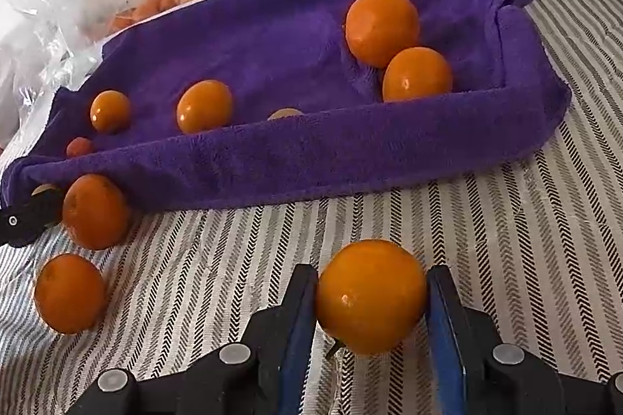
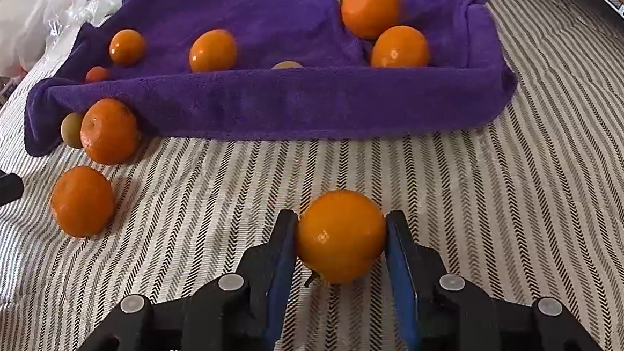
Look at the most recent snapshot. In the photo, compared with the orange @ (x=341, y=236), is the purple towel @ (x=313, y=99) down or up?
Up.
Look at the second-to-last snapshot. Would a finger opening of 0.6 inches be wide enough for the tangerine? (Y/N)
N.
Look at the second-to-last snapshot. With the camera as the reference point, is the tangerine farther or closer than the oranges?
Closer.
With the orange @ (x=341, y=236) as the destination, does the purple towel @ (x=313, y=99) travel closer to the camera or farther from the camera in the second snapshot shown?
Closer.
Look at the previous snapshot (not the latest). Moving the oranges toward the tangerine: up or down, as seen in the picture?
Down.
